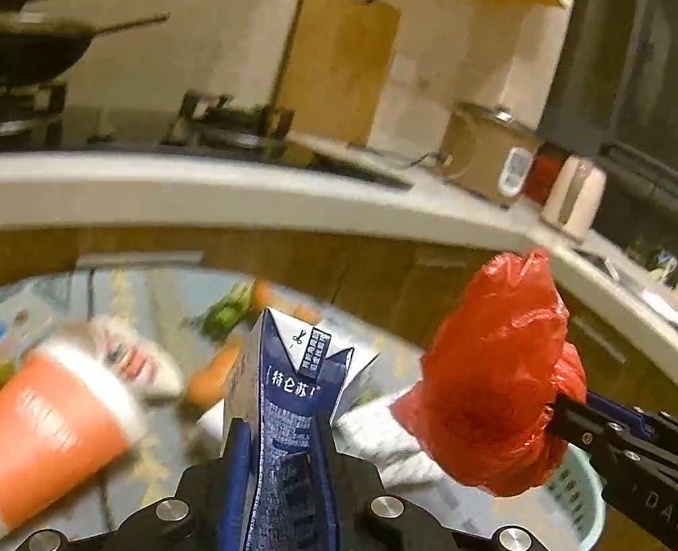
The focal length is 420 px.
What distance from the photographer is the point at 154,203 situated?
0.387 metres

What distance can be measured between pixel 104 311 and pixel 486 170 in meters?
0.939

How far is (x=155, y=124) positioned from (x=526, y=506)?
70.1 centimetres

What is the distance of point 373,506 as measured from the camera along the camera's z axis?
0.241 ft

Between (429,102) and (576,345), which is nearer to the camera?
(576,345)

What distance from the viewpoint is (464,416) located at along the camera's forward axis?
6.10 inches

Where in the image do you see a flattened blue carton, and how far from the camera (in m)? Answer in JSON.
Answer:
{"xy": [289, 488], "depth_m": 0.100}

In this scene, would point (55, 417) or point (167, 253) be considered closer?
point (55, 417)

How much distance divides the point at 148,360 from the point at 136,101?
2.586ft

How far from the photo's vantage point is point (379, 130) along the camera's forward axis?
48.47 inches

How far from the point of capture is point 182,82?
850 mm

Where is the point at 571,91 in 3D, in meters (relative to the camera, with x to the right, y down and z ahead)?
(0.907, -0.720, 1.312)

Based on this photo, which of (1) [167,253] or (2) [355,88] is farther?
(2) [355,88]

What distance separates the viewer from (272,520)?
3.66 inches

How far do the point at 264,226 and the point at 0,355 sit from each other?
34.0 cm

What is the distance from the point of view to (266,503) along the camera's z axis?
0.095 m

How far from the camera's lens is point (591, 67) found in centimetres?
124.7

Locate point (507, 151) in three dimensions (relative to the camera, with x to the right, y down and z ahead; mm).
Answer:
(429, -318, 966)
